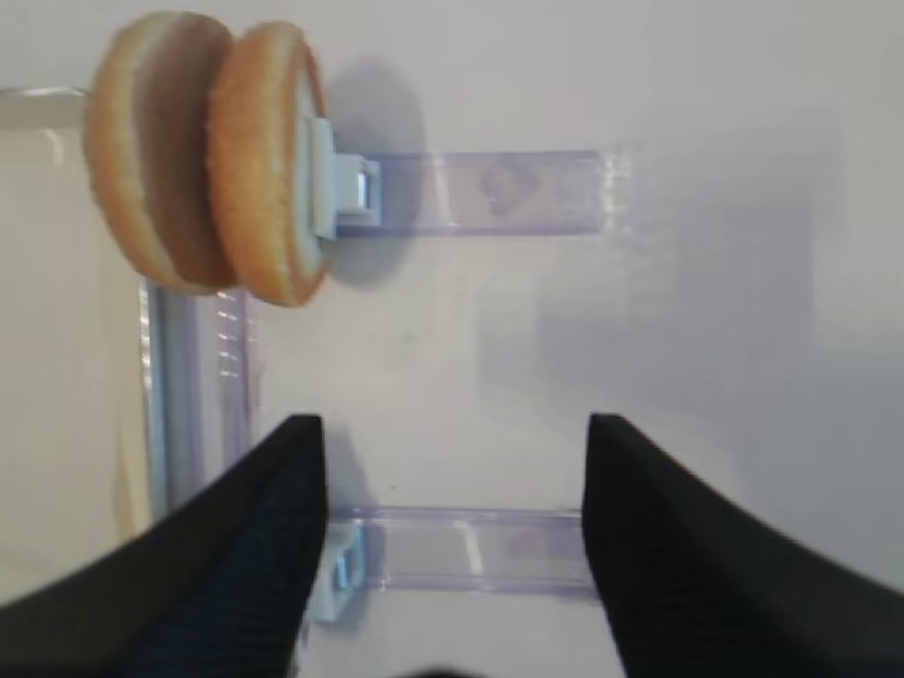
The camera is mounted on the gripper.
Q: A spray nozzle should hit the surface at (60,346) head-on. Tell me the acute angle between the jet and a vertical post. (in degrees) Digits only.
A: 2
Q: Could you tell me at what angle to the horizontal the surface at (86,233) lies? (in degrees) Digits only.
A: 0
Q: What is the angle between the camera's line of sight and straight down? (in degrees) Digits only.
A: 9
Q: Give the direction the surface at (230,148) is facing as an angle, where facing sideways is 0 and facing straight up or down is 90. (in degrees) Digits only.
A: 68
